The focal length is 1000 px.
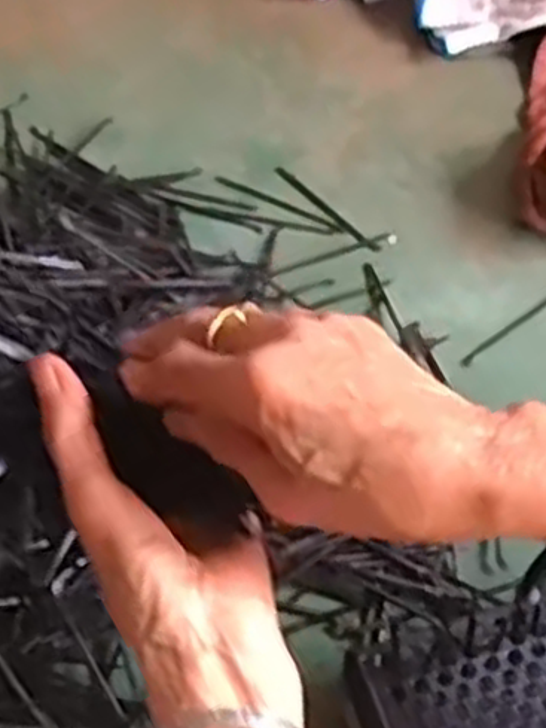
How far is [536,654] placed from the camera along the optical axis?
0.447 m

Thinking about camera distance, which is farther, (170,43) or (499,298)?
(170,43)

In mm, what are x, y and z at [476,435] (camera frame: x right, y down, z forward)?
(69, 24, 334)

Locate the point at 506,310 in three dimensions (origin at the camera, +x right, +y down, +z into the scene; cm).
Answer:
(15.8, -3.5, 67.9)

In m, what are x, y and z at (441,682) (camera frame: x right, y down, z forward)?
(0.078, 0.147, 0.443)

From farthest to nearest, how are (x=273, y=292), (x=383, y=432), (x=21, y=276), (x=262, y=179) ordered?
(x=262, y=179), (x=273, y=292), (x=21, y=276), (x=383, y=432)

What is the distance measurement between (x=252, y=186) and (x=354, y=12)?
0.706ft

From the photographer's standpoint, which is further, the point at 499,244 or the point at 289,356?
the point at 499,244

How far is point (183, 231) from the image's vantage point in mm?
741

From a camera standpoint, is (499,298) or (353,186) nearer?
(499,298)

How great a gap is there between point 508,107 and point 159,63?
0.913 feet

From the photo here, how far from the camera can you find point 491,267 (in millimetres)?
707

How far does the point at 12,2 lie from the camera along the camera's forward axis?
908 millimetres

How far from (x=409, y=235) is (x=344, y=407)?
417 mm

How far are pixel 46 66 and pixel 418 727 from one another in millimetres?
626

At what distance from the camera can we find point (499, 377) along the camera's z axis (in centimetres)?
65.3

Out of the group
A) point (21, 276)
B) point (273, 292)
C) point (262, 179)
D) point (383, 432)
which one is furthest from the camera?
point (262, 179)

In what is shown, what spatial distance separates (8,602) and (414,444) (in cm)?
28.8

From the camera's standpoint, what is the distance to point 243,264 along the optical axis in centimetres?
70.9

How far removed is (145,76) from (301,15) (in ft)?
0.467

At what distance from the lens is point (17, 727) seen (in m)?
0.496

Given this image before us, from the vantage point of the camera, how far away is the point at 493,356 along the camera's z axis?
661 millimetres

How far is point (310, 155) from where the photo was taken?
78.4 centimetres
